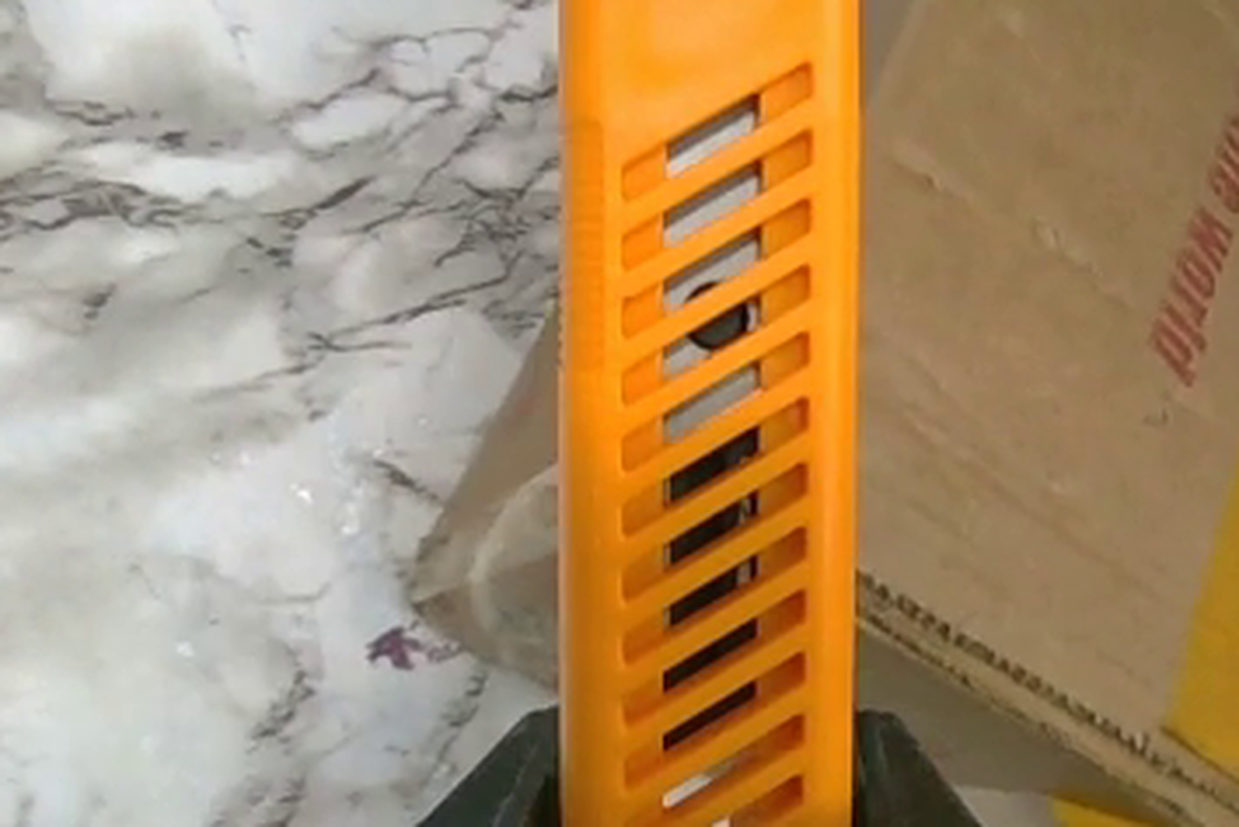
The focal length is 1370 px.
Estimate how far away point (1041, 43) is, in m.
0.18
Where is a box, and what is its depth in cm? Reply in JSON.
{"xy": [1226, 273], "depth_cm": 19.1}
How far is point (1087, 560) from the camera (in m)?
0.17
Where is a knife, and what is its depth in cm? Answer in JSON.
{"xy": [710, 420], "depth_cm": 10.7}
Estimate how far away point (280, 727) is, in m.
0.26
